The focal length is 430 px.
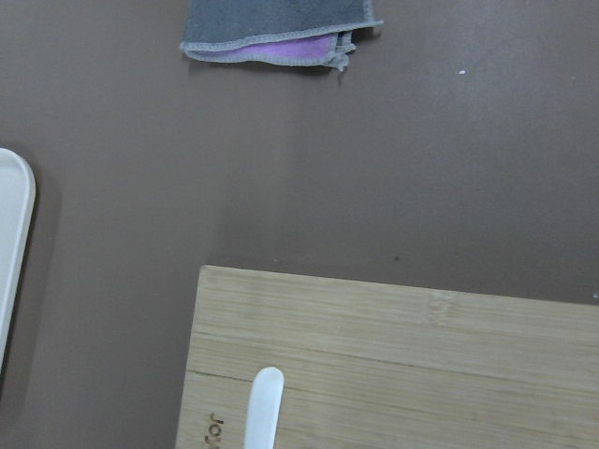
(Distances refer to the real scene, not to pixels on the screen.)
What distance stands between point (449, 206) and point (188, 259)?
0.17m

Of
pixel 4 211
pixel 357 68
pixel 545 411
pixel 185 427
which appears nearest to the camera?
pixel 545 411

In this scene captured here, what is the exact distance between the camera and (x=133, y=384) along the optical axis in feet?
0.93

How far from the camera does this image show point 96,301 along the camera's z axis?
0.983 ft

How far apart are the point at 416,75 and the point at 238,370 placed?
21.2cm

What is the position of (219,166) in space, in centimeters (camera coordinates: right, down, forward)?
(-5.5, -3.8, 29.5)

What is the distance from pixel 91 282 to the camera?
0.994ft

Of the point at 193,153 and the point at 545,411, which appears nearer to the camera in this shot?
the point at 545,411

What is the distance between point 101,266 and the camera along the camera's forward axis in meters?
0.30

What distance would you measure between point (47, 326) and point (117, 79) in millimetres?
188

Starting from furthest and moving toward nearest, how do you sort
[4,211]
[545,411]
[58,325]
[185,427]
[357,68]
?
[4,211], [58,325], [357,68], [185,427], [545,411]

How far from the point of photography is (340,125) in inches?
11.03

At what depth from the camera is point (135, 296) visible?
29.4cm

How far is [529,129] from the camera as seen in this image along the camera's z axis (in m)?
0.25

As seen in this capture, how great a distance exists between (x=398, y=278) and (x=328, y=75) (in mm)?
140

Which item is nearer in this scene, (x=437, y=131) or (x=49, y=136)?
(x=437, y=131)

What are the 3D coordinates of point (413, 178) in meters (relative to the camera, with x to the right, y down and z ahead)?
(0.069, -0.027, 0.264)

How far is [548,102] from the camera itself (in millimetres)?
253

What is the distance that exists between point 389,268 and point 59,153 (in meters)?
0.26

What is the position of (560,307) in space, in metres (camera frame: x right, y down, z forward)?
(0.133, 0.043, 0.221)

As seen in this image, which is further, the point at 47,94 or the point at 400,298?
the point at 47,94

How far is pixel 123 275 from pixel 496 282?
0.24 meters

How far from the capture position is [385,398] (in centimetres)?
23.2
